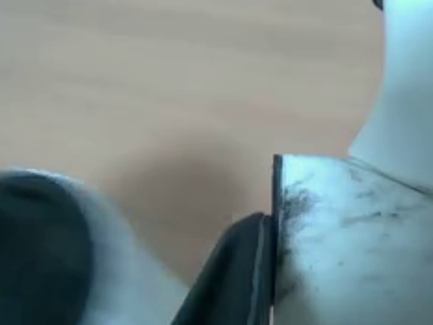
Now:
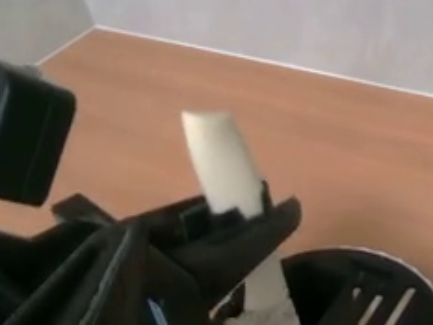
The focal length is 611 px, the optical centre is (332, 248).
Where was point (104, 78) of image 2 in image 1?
out of view
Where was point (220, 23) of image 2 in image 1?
out of view
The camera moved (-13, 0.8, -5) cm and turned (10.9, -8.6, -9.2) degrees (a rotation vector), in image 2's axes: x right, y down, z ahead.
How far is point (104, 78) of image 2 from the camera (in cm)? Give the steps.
Match in image 1: out of view, so can't triangulate
Estimated depth ≈ 103.9 cm
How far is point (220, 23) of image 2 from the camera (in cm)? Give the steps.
Match in image 1: out of view, so can't triangulate
Estimated depth ≈ 98.8 cm
